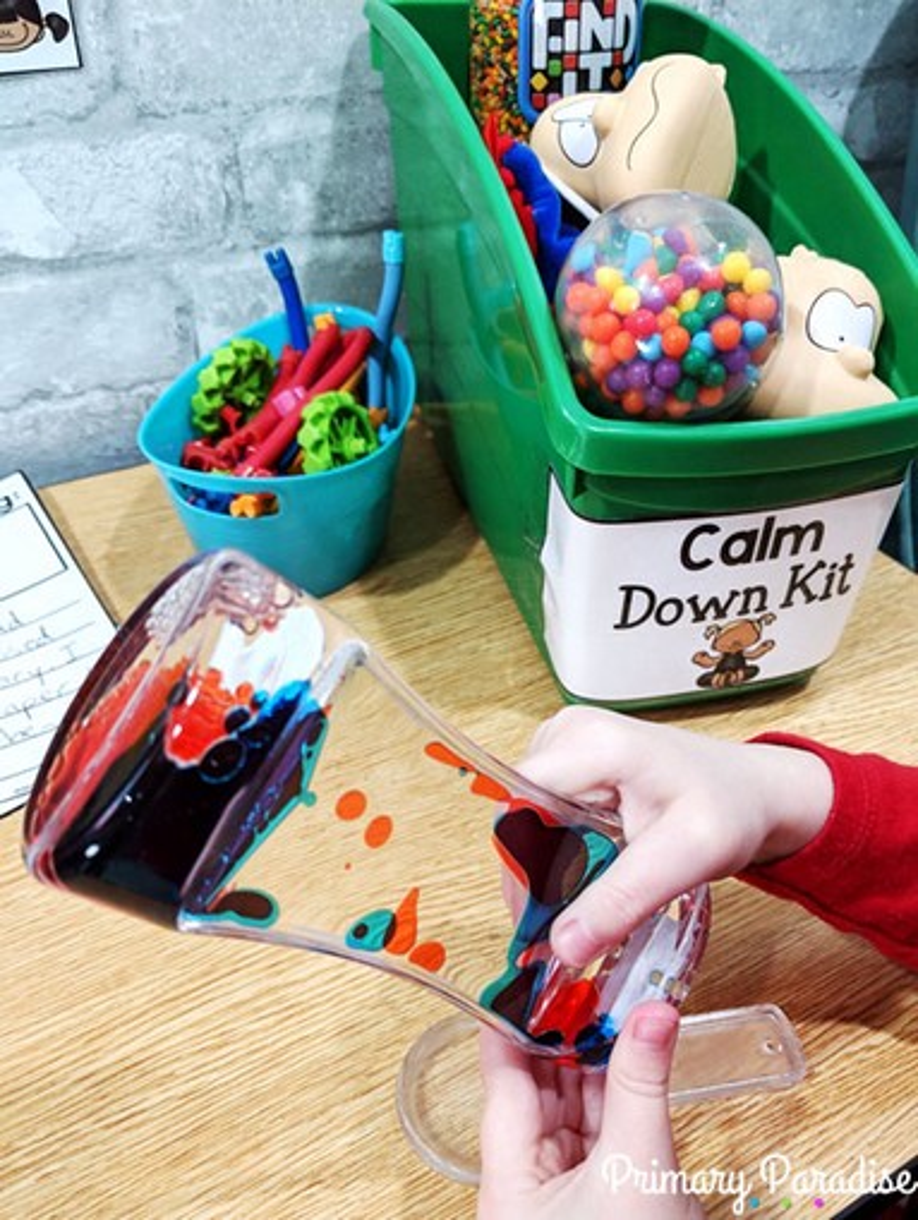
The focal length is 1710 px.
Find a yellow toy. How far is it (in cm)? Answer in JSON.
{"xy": [641, 137], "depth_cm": 56.5}
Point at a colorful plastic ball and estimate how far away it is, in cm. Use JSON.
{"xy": [669, 310], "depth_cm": 50.8}
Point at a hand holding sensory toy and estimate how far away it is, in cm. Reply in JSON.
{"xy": [329, 816], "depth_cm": 43.0}
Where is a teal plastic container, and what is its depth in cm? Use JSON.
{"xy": [307, 504], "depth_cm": 59.0}
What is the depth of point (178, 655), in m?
0.388
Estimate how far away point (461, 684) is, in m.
0.599
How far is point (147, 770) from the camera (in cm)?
38.0
